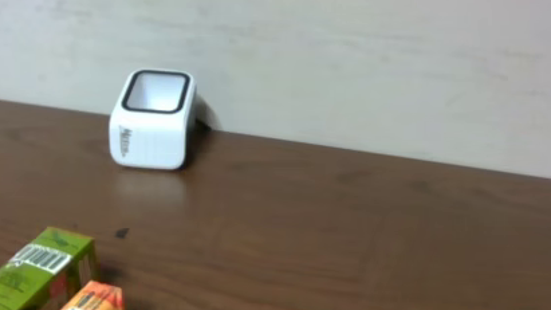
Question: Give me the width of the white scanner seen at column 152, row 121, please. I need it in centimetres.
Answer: ~9.1 cm

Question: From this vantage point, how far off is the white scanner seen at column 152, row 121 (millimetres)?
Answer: ~484 mm

